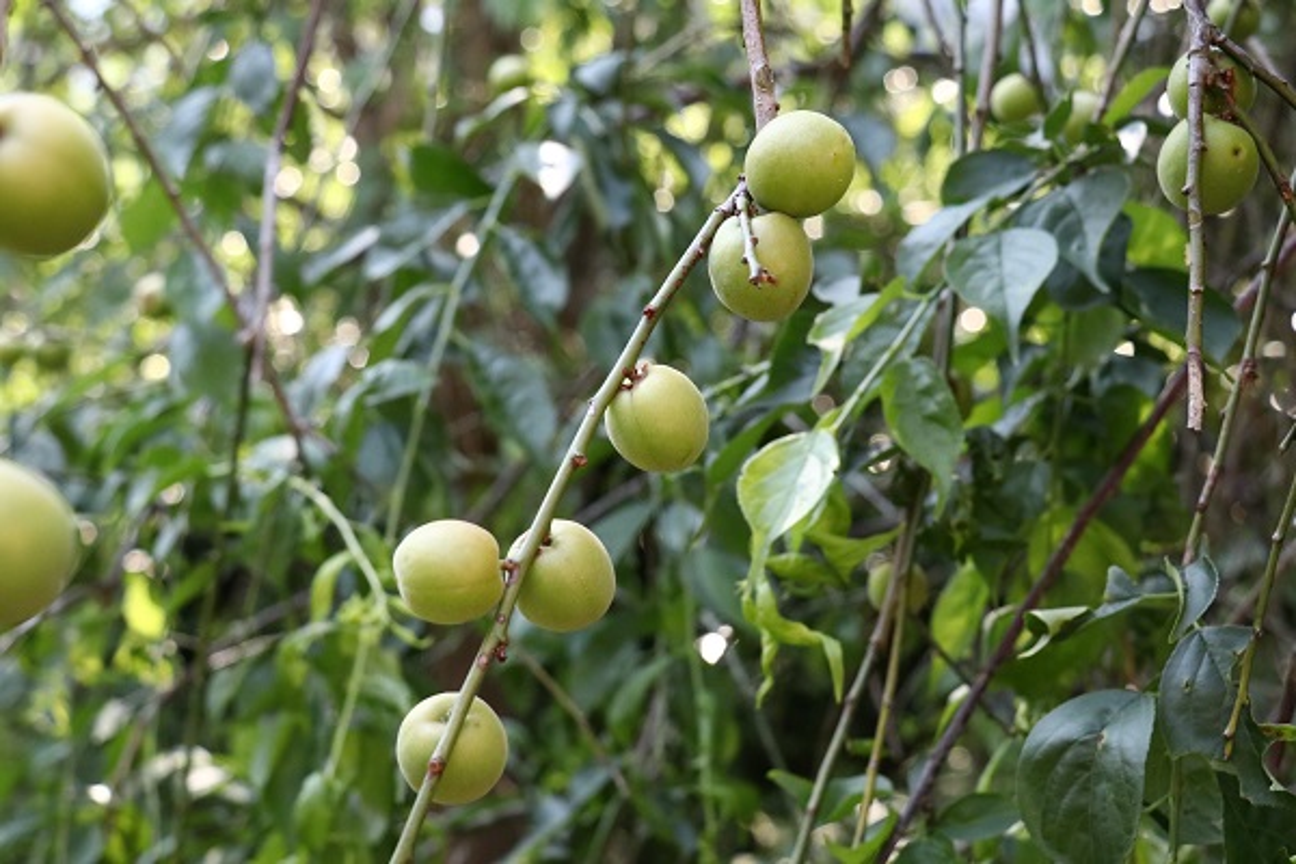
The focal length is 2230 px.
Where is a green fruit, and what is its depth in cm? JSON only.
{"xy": [465, 752], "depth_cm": 59.6}
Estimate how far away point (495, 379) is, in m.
1.005
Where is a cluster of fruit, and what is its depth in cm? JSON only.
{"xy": [640, 435], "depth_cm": 61.2}
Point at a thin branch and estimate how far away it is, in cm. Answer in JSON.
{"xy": [1029, 603], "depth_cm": 77.5}
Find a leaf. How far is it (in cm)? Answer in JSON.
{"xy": [923, 417], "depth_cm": 73.4}
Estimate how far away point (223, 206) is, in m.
1.099
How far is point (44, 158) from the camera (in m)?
0.529
